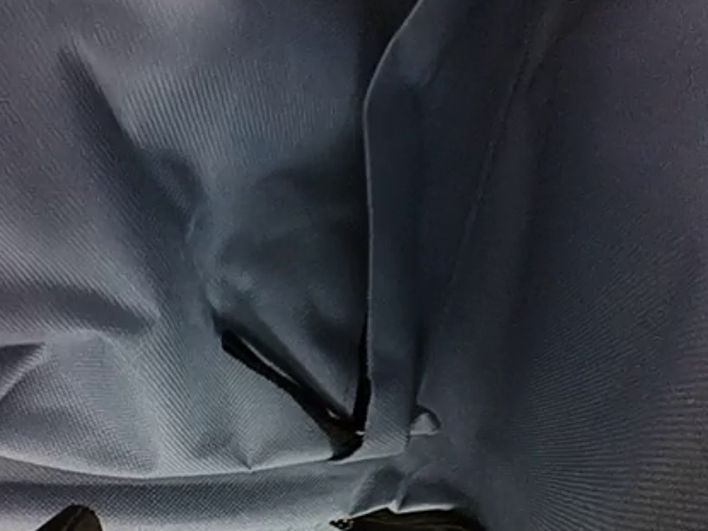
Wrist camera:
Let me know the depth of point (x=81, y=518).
I'd say 87 mm.
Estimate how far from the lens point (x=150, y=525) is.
152 mm or so.
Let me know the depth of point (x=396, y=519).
210 mm from the camera.
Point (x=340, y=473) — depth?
Somewhere near 181 mm.
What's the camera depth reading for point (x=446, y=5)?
Roughly 127 mm.
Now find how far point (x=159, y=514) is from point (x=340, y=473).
Roughly 59 mm.
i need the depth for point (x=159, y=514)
Roughly 153 mm.
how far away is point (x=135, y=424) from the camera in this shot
133 mm.
